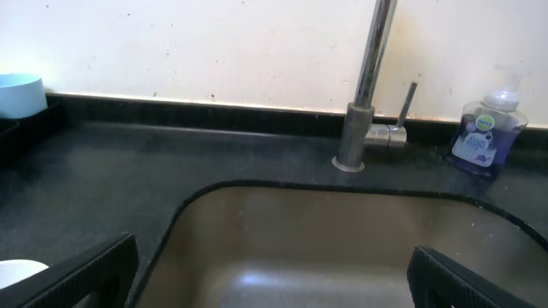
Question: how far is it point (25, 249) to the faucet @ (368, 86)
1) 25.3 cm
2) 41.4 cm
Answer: 2)

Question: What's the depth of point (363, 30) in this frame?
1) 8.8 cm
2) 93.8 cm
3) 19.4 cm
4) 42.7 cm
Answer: 4)

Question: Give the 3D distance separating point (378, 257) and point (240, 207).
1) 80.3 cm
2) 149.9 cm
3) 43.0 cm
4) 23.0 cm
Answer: 4)

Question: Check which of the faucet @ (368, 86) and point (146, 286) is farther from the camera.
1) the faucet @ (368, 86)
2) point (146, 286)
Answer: 1)

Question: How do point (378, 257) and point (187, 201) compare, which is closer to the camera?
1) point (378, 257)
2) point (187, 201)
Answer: 2)

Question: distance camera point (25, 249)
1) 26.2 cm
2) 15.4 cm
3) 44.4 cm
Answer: 1)

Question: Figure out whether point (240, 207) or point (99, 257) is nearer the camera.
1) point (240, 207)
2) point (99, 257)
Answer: 2)

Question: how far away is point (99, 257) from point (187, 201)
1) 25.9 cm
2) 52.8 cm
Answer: 1)

